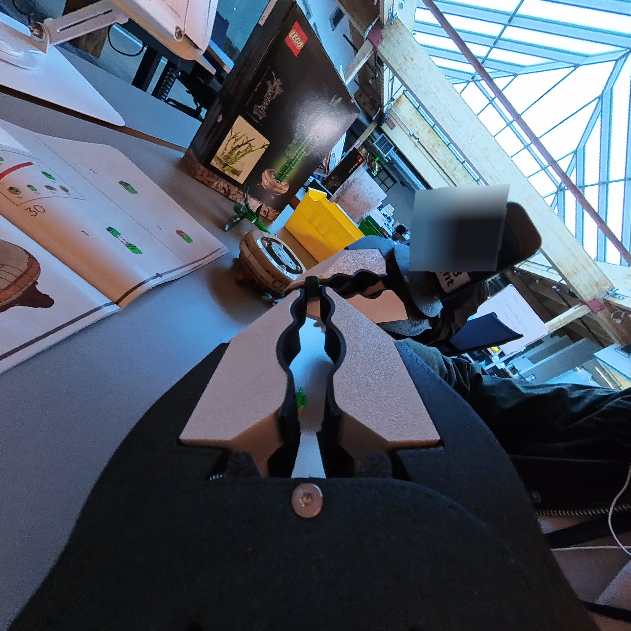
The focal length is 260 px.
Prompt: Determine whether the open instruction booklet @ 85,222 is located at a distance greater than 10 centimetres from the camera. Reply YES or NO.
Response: YES

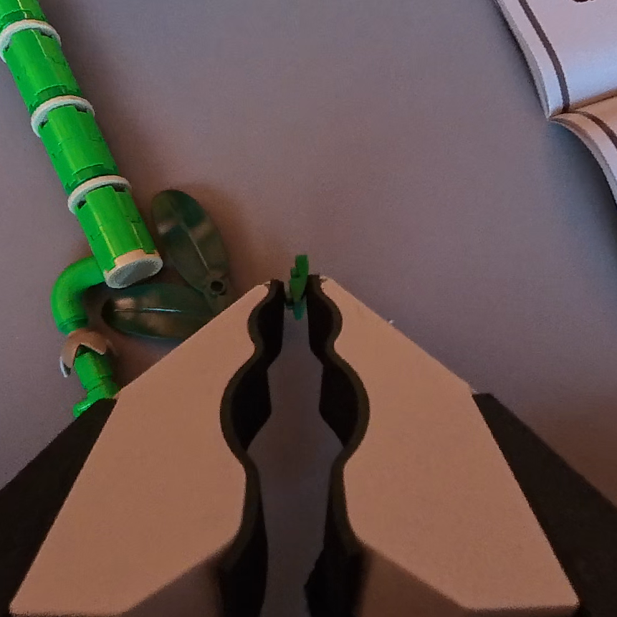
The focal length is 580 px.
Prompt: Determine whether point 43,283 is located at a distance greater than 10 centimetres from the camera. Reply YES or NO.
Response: YES

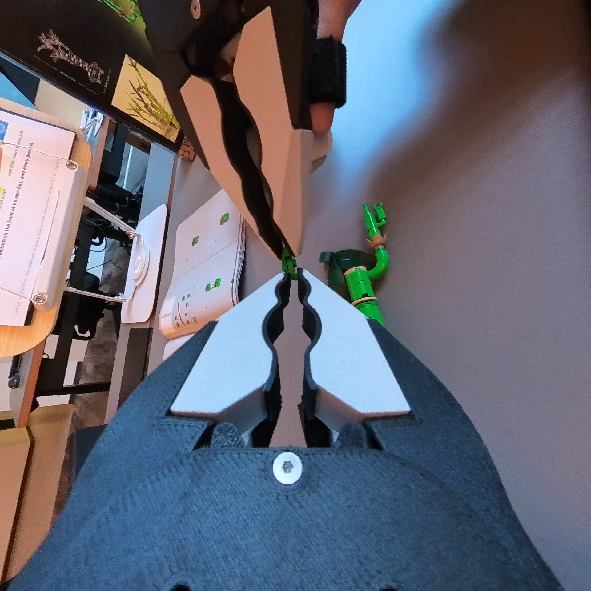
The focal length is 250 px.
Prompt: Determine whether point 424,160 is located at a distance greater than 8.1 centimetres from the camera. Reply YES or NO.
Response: YES

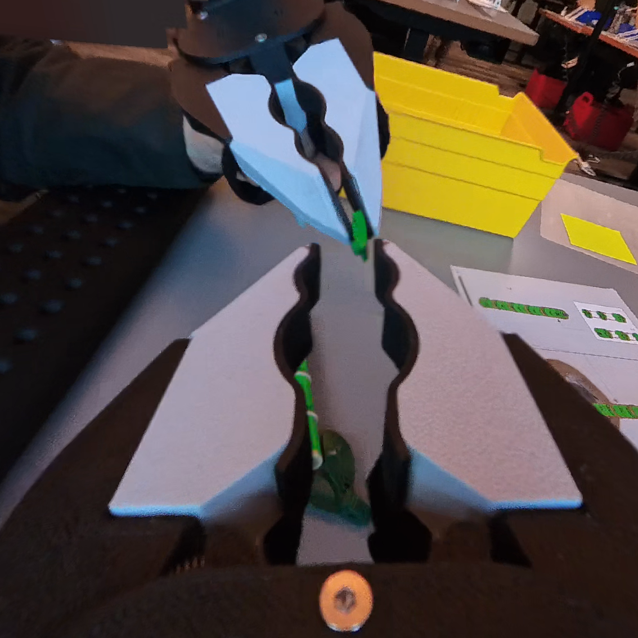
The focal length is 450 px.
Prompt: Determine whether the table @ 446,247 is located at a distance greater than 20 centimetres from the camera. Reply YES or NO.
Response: YES

